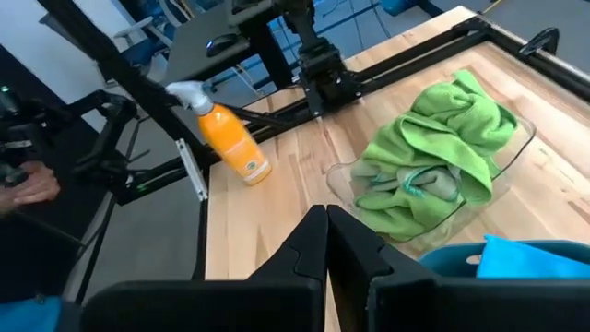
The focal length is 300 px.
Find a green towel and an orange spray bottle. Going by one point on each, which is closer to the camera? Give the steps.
Green towel: at (455, 128), depth ~ 39.7 cm
Orange spray bottle: at (228, 137), depth ~ 58.0 cm
Comparison: 39.7 < 58.0
Closer: green towel
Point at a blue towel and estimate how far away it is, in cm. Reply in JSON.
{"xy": [513, 259], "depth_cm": 29.1}
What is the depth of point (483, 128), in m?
0.38
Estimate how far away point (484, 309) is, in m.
0.04
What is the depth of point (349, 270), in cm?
7.4
